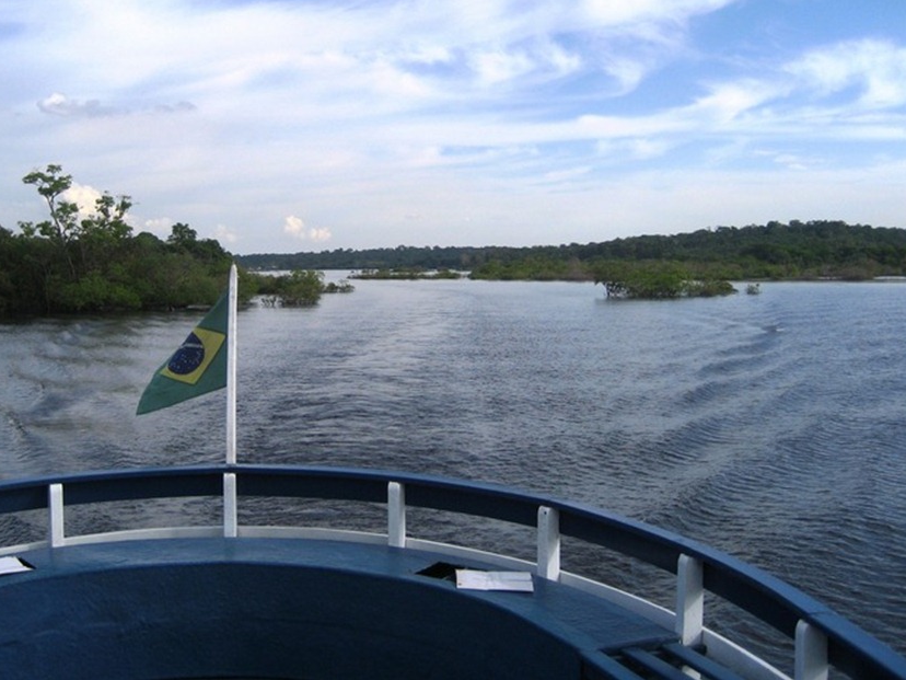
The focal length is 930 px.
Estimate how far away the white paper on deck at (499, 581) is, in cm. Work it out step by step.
Opposite edges: (455, 579), (533, 583)
True size ≈ 26.4 cm
Size in pixels = √((533 - 455)² + (583 - 579)²) = 78 px
Depth = focal length · true size / size in pixels = 930 · 26.4 / 78 = 314.8 cm
